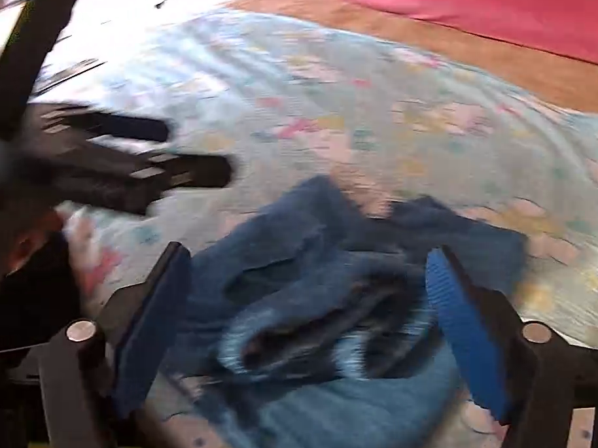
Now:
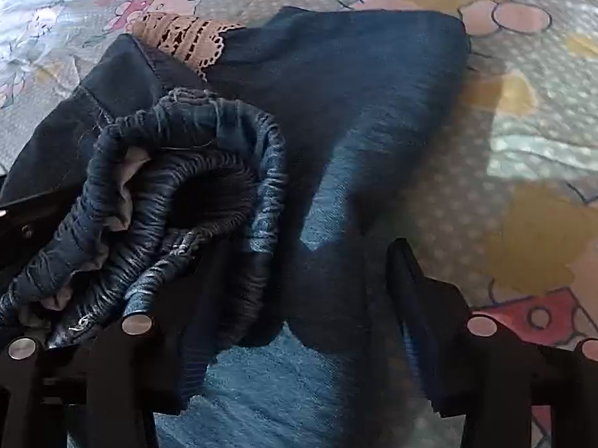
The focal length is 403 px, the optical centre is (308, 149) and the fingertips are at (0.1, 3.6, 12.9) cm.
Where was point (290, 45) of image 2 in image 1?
[431, 227]
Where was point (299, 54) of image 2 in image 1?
[436, 235]
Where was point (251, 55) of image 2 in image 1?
[403, 222]
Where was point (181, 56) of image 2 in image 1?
[355, 204]
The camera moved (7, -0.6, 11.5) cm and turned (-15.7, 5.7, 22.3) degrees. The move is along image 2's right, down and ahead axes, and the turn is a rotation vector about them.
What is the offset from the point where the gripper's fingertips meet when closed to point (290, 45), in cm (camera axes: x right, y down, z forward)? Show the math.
Match in image 1: (431, 227)
Lens distortion: too large to triangulate
Depth ≈ 18.1 cm
Right of the camera = (x - centre x) · depth / focal length = (290 - 308) · 18.1 / 403 = -0.8 cm
Down from the camera = (y - centre y) · depth / focal length = (45 - 149) · 18.1 / 403 = -4.7 cm
Offset = (right, down, depth) - fingertips = (-0.8, -4.7, 18.1) - (0.1, 3.6, 12.9) = (-0.9, -8.3, 5.2) cm
Between the fingers? no
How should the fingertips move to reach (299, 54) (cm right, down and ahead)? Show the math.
Match in image 1: (436, 235)
Lens distortion: too large to triangulate
Depth ≈ 17.6 cm
Right of the camera = (x - centre x) · depth / focal length = (299 - 308) · 17.6 / 403 = -0.4 cm
Down from the camera = (y - centre y) · depth / focal length = (54 - 149) · 17.6 / 403 = -4.1 cm
Offset = (right, down, depth) - fingertips = (-0.4, -4.1, 17.6) - (0.1, 3.6, 12.9) = (-0.5, -7.7, 4.7) cm
Between the fingers? no
